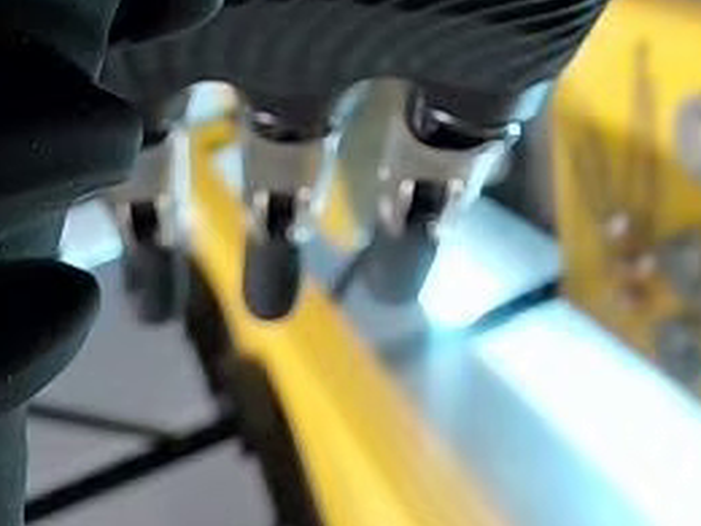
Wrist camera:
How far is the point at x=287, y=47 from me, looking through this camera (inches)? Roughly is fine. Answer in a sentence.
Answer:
The camera is separated from the point at x=287, y=47 by 5 in.
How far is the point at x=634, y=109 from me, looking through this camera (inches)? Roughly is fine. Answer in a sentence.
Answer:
The camera is separated from the point at x=634, y=109 by 37 in.
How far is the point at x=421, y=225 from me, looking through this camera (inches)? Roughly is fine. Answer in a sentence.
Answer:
The camera is separated from the point at x=421, y=225 by 7 in.
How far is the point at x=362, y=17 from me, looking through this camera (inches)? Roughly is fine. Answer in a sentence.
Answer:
The camera is separated from the point at x=362, y=17 by 5 in.
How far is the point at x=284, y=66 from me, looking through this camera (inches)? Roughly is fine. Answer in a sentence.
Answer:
The camera is separated from the point at x=284, y=66 by 5 in.
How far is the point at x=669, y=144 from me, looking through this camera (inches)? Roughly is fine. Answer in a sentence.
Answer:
The camera is separated from the point at x=669, y=144 by 36 in.
